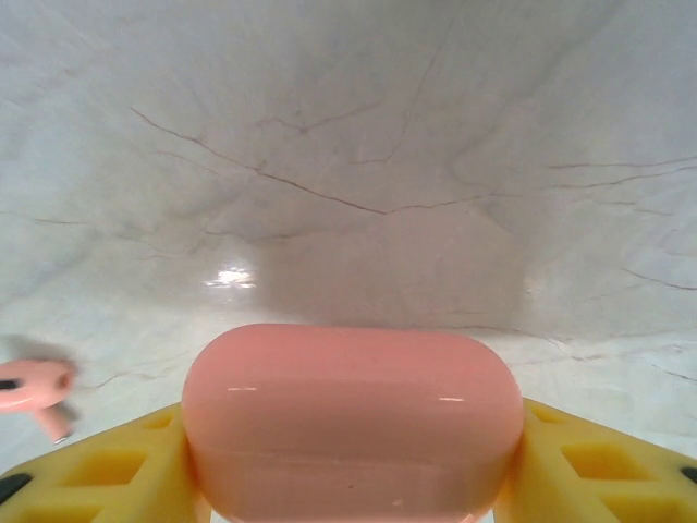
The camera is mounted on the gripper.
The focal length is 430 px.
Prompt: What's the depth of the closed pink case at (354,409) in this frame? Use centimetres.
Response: 7.0 centimetres

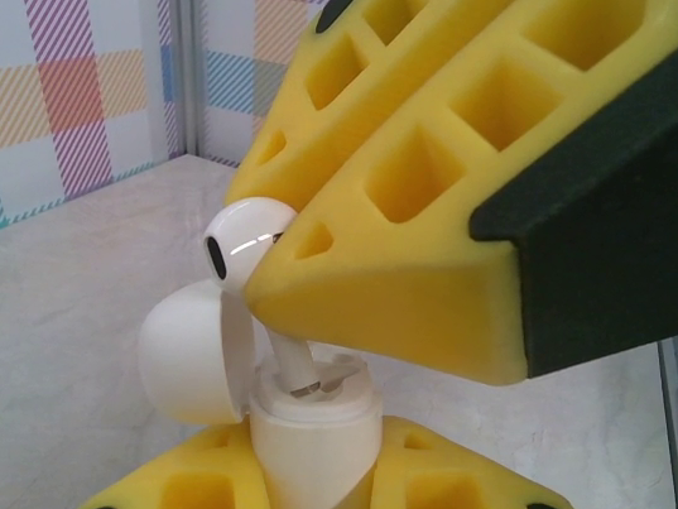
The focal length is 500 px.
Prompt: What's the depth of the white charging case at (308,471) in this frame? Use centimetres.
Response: 6.6 centimetres

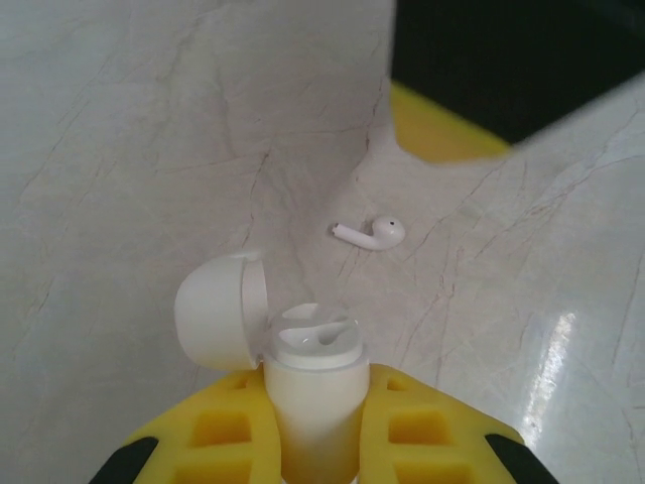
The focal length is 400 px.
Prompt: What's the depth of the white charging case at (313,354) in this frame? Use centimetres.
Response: 6.7 centimetres

